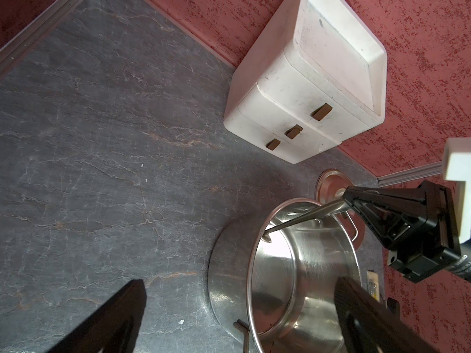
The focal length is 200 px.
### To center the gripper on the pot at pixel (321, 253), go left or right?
right

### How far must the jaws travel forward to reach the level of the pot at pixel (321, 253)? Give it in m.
0.269

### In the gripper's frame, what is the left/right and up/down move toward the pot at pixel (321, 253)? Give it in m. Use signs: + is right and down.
0.186, 0.269

